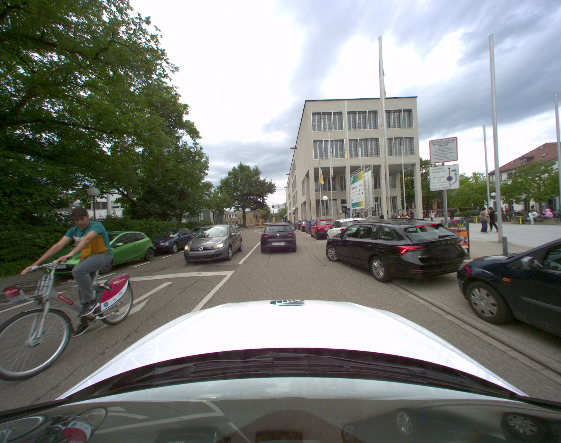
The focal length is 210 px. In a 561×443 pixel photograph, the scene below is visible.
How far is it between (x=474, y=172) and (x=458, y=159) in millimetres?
99871

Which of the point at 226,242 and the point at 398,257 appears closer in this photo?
the point at 398,257

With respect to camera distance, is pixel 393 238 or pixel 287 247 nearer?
pixel 393 238

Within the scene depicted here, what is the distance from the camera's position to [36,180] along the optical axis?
30.3ft

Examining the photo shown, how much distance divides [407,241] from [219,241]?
6.25 metres

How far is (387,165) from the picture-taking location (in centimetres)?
1001

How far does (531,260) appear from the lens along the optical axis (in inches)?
94.6

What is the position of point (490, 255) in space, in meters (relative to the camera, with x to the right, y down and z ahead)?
(2.91, 0.50, 2.96)

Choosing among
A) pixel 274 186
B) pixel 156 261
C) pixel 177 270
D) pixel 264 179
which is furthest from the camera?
pixel 274 186

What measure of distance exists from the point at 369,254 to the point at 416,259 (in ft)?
4.23

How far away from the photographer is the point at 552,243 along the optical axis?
2.26m

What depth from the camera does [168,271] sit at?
667cm

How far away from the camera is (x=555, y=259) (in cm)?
250

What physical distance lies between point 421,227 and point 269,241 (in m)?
6.00

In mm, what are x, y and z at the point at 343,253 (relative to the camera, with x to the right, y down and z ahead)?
(1918, 1078, 6809)

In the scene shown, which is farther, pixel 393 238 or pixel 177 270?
pixel 177 270

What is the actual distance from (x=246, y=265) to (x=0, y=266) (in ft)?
28.8

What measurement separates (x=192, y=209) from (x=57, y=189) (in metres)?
14.6

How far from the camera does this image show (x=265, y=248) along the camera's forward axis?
9.56m

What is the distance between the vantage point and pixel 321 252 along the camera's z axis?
9.51m

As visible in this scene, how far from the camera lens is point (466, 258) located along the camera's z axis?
11.2 ft

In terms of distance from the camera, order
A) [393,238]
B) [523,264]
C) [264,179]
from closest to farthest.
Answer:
1. [523,264]
2. [393,238]
3. [264,179]

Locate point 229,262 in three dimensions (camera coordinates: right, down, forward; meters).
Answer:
(-2.02, 1.53, 7.73)
